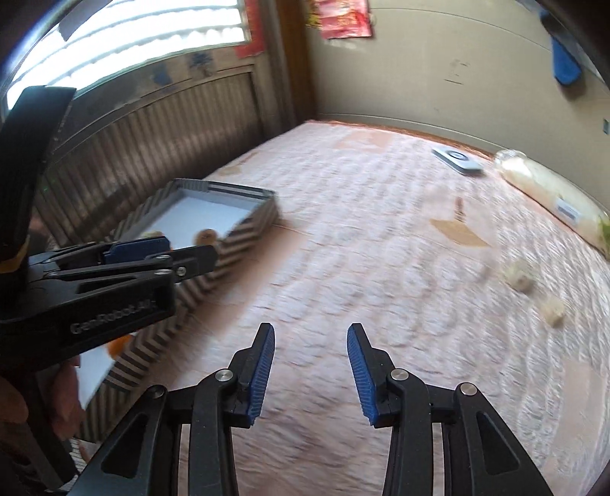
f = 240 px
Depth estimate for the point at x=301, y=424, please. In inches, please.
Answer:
It's roughly 4.9 in from the lens.
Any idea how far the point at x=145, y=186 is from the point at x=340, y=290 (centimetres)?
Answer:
About 45.7 cm.
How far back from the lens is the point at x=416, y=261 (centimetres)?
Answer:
Looks like 20.1 cm.
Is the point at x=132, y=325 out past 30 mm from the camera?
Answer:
yes
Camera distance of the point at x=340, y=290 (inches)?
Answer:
7.5 in from the camera.
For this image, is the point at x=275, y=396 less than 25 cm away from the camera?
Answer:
yes
